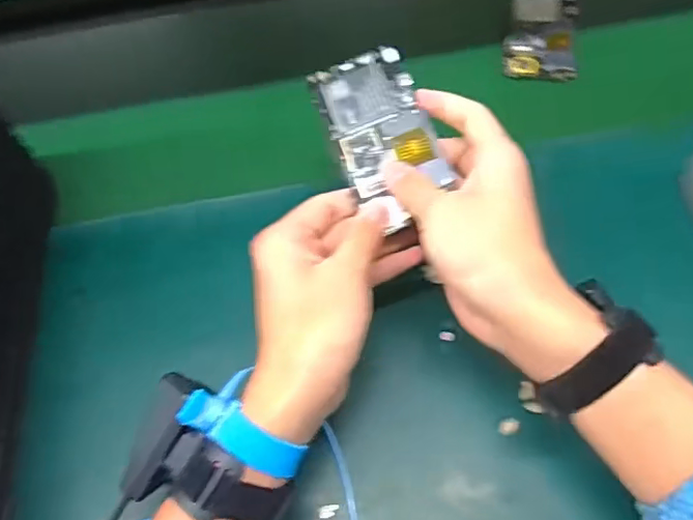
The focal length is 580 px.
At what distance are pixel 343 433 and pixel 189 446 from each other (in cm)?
10.6

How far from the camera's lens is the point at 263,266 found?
1.105 feet

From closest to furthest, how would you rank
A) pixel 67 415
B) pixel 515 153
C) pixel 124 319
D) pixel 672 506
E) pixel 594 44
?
pixel 672 506, pixel 515 153, pixel 67 415, pixel 124 319, pixel 594 44

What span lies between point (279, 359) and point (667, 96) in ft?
1.690

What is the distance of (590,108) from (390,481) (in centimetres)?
47.0

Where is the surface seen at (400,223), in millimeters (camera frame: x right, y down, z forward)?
(35, -24, 375)

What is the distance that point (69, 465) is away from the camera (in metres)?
0.428

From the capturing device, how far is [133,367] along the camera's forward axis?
19.15 inches

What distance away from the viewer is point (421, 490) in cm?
37.3

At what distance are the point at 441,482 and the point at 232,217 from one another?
0.313 meters

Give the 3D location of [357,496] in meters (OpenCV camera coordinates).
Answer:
(0.007, 0.151, 0.370)

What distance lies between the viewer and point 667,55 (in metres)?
0.596

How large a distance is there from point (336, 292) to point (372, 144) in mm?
116

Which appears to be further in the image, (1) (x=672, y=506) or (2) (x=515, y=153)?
(2) (x=515, y=153)

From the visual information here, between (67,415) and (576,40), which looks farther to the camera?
(576,40)

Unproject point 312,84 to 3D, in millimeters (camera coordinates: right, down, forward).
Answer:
(-24, -123, 406)

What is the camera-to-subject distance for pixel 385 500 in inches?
14.59

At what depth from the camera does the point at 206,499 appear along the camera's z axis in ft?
0.978

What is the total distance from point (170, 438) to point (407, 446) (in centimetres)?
15.3

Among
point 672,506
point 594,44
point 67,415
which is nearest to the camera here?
point 672,506

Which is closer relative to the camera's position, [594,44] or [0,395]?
[0,395]

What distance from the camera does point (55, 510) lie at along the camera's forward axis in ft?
1.349

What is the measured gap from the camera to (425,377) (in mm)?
406
